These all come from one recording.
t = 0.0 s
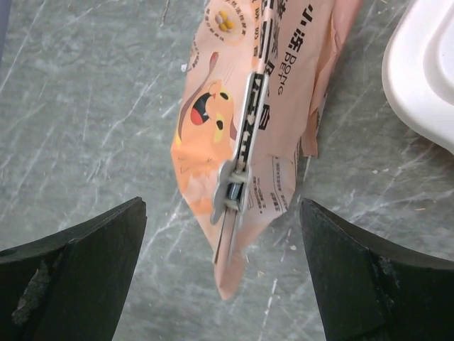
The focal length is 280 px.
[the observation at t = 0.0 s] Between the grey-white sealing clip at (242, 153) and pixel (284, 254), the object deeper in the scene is pixel (284, 254).
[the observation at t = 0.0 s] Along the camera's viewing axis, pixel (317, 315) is 31.1 cm out.
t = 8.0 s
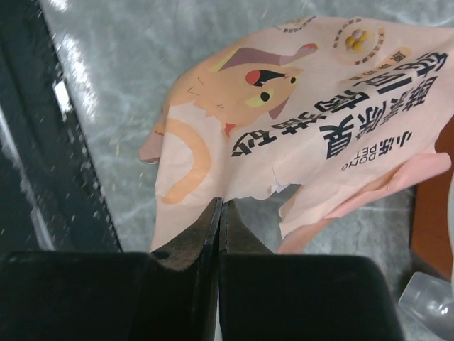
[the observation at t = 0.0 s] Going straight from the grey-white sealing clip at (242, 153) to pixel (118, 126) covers 26.2 cm.
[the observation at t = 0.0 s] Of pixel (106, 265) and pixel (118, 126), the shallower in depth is pixel (106, 265).
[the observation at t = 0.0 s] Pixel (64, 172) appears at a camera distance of 41.1 cm.
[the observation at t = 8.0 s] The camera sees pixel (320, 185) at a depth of 16.0 cm.
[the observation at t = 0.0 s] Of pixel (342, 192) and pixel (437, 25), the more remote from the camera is pixel (342, 192).
